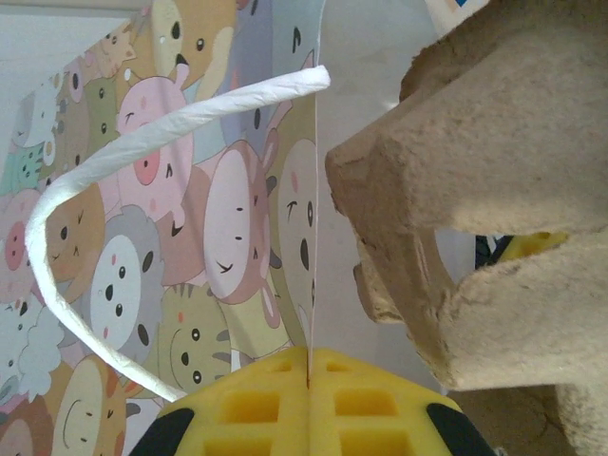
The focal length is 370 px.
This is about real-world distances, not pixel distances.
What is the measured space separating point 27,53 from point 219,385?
1.686ft

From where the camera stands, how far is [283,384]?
0.07 metres

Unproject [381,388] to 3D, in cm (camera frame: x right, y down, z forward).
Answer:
(1.5, 3.0, 7.0)

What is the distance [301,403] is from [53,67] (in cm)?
50.9

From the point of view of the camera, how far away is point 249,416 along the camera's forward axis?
2.81 inches

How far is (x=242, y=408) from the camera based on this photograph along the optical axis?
7.1cm

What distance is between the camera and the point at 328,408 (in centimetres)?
6.3

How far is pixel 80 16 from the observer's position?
0.48 m

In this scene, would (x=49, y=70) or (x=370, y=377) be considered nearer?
(x=370, y=377)

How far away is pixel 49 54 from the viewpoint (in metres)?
0.43

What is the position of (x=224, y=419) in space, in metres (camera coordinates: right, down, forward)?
(-0.014, 0.033, 0.063)

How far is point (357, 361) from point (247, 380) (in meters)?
0.02

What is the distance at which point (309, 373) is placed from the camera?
7.6 centimetres

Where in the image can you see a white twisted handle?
[104, 160]

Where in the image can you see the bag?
(190, 247)

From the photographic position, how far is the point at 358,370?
0.08 meters

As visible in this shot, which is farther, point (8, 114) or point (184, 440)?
point (8, 114)

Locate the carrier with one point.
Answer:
(494, 190)

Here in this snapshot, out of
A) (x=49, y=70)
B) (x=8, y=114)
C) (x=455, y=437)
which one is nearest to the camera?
(x=455, y=437)

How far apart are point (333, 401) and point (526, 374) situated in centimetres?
5.1
